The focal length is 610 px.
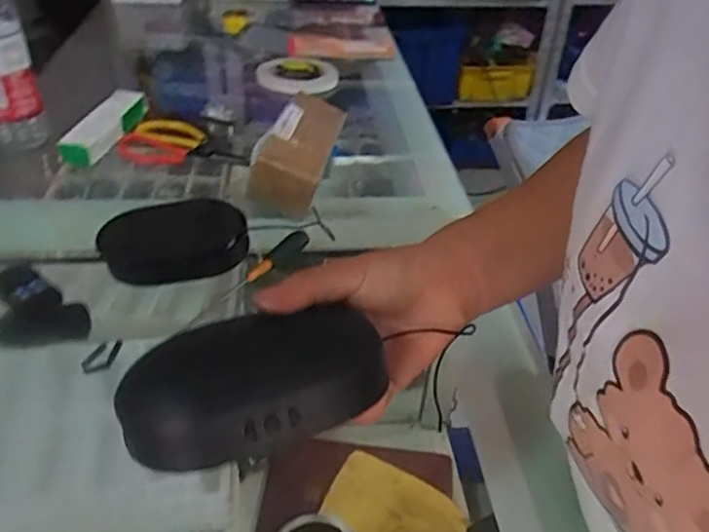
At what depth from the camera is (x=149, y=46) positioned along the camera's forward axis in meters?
1.23

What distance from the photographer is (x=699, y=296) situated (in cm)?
21.5

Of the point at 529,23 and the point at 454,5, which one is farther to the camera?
the point at 529,23

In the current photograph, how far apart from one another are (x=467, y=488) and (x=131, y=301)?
429mm

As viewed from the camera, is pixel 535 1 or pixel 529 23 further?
pixel 529 23

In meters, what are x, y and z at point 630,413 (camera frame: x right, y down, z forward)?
(0.109, 0.058, 0.240)

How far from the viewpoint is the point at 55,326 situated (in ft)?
1.49

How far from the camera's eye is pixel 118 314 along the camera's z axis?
64.7 centimetres

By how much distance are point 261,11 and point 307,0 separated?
0.300ft

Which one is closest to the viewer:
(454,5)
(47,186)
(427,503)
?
(427,503)

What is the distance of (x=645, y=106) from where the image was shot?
25.8 centimetres

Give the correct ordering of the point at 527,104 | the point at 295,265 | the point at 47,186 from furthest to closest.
the point at 527,104
the point at 47,186
the point at 295,265

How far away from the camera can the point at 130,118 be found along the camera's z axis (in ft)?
2.38

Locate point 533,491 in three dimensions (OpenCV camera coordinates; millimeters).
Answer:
(119, 150, 406)

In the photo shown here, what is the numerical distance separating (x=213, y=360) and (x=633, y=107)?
0.22 meters

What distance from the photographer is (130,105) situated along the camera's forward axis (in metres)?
0.72

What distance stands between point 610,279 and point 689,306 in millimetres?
40

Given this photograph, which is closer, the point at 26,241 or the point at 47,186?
the point at 26,241

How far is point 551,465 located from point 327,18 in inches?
35.80

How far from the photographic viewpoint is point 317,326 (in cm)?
28.5

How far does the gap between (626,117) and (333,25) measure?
0.91 metres

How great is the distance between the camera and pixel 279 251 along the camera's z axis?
0.55 meters

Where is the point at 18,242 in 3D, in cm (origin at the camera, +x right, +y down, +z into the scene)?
(-31.2, -2.2, 56.8)
